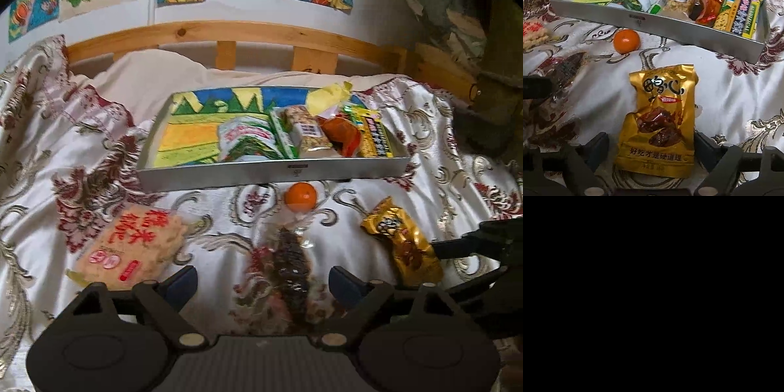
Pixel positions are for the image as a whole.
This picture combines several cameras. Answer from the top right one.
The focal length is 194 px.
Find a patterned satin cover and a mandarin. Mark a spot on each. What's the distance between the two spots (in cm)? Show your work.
Patterned satin cover: at (766, 105), depth ≈ 17.1 cm
Mandarin: at (626, 40), depth ≈ 23.1 cm
Offset in the image plane ≈ 16.5 cm
Depth offset = 23.1 - 17.1 = 6.0 cm
Straight-line distance = √(offset in the image plane² + depth offset²) = √(16.5² + 6.0²) = 17.6 cm
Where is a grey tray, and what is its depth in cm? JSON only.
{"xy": [597, 11], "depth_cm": 26.8}
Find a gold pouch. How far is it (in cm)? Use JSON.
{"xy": [659, 121], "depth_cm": 15.9}
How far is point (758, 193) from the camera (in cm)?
5.0
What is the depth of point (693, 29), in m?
0.225
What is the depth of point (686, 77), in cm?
17.7
